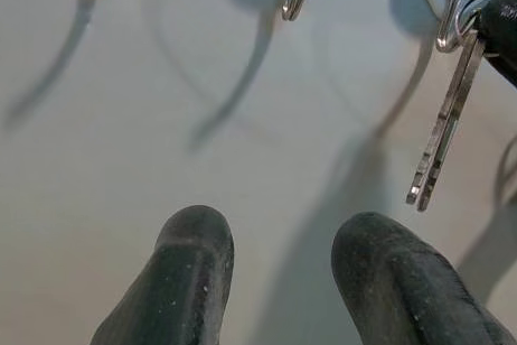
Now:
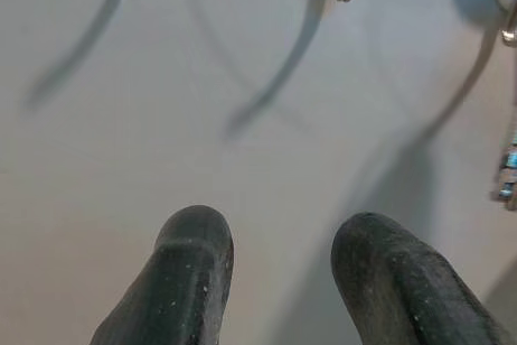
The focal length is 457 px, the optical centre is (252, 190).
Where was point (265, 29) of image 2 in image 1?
[221, 48]
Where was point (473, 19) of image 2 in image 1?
[412, 29]
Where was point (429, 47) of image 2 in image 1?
[373, 57]
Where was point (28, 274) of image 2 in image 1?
[13, 285]
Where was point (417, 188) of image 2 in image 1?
[372, 186]
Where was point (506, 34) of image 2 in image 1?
[440, 41]
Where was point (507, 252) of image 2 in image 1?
[460, 241]
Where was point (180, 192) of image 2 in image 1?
[151, 201]
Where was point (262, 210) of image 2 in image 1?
[229, 213]
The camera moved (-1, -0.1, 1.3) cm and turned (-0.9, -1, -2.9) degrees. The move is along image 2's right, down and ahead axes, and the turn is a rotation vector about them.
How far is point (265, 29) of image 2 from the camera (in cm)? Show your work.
Same point in image 1: (221, 48)
Lens distortion: small
Without the rotation = (221, 48) rotated by (0.9, 1, 2.9) degrees = (236, 39)
Parallax in x = 236 − 265 = -29 px
Pixels from centre = 236 − 252 = -16 px
Depth = (focal length × move right − pixels from centre × move ahead) / parallax = (457 × (-1) − (-16) × 1.3) / (-29) = (-457 − (-20.8)) / (-29) = -436.2 / (-29) = 15.0 cm
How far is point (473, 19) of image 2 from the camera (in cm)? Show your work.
Same point in image 1: (412, 29)
Lens distortion: small
Without the rotation = (412, 29) rotated by (0.9, 1, 2.9) degrees = (430, 28)
Parallax in x = 430 − 473 = -43 px
Pixels from centre = 430 − 252 = 178 px
Depth = (focal length × move right − pixels from centre × move ahead) / parallax = (457 × (-1) − 178 × 1.3) / (-43) = (-457 − 231.4) / (-43) = -688.4 / (-43) = 16.0 cm
